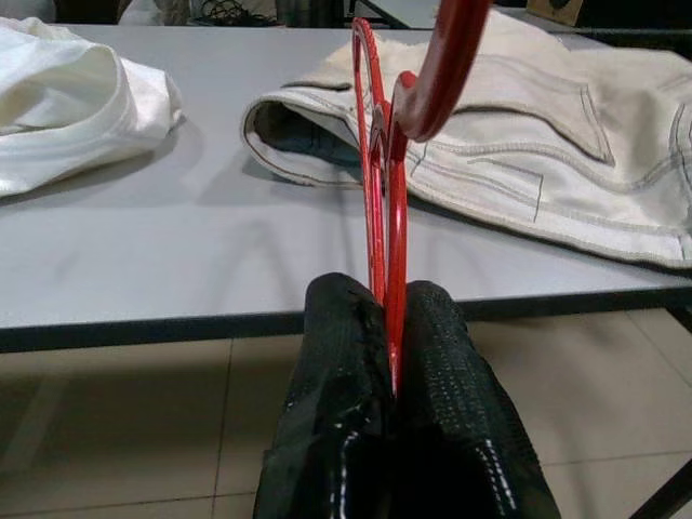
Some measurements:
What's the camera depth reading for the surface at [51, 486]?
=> 800 millimetres
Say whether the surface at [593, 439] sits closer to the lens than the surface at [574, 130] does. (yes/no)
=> No
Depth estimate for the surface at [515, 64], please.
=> 410 millimetres
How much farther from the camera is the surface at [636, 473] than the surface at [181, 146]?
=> 502 millimetres
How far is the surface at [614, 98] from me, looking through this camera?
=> 363 millimetres
